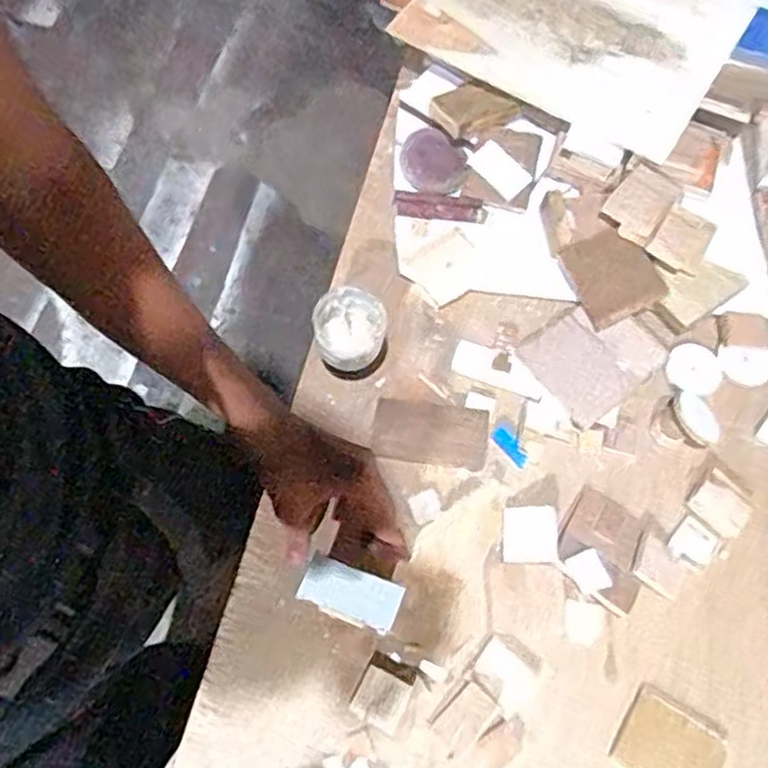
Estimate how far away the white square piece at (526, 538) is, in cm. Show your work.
Endpoints: (529, 505), (529, 564)
True span ≈ 5.4 cm
Span in pixels = 564 - 505 = 59 px
Focal length ≈ 720 px
Distance = focal length * true span / span in pixels = 720 * 5.4 / 59 = 65.9 cm
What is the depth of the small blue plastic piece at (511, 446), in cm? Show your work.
Endpoints: (494, 428), (527, 462)
True span ≈ 4.7 cm
Span in pixels = sqrt((527 - 494)^2 + (462 - 428)^2) = 47 px
Distance = focal length * true span / span in pixels = 720 * 4.7 / 47 = 72.0 cm
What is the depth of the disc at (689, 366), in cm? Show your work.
Endpoints: (663, 369), (722, 369)
True span ≈ 6.0 cm
Span in pixels = 722 - 663 = 59 px
Distance = focal length * true span / span in pixels = 720 * 6.0 / 59 = 73.2 cm
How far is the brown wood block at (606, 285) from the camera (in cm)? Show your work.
Endpoints: (595, 233), (635, 314)
True span ≈ 9.5 cm
Span in pixels = sqrt((635 - 595)^2 + (314 - 233)^2) = 90 px
Distance = focal length * true span / span in pixels = 720 * 9.5 / 90 = 76.0 cm
